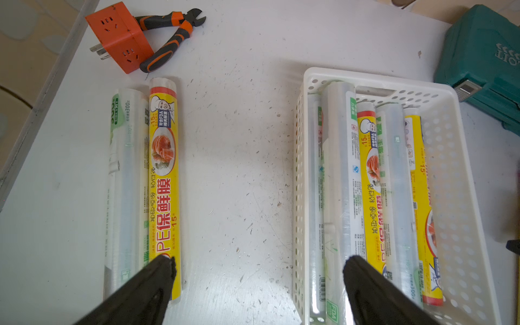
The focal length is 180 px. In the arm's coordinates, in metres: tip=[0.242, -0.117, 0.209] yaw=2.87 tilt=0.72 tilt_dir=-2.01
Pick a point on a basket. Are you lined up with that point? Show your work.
Basket: pixel (454, 168)
Going straight down, the gripper lands at: (240, 227)
Gap right in the picture ~ 0.326 m
Gap up in the picture ~ 0.082 m
Picture right, in the arm's axes = (cos(yaw), sin(yaw)) = (cos(2.87), sin(2.87)) = (-0.963, 0.268)
Picture up, in the arm's axes = (-sin(yaw), cos(yaw)) = (-0.268, -0.963)
Move = gap right * picture right + gap up * picture up = 0.326 * (-0.963, 0.268) + 0.082 * (-0.268, -0.963) = (-0.336, 0.008) m
New position = tip + move = (0.242, -0.117) + (-0.336, 0.008) = (-0.094, -0.109) m
Distance to move = sqrt((-0.336)**2 + 0.008**2) = 0.336 m
Lined up (within 0.02 m)? 0.336 >= 0.02, so no
